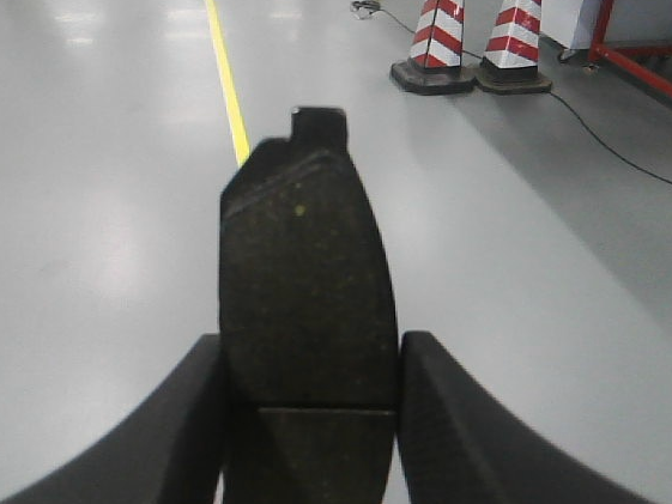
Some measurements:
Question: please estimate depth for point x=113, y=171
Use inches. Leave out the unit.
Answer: 82

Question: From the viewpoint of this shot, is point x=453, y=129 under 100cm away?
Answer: no

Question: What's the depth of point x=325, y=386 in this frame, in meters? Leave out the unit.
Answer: 0.12

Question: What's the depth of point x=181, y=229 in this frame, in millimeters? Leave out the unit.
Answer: 1839

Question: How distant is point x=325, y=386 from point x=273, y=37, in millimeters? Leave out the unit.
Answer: 3514

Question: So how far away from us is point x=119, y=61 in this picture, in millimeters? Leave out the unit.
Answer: 2964

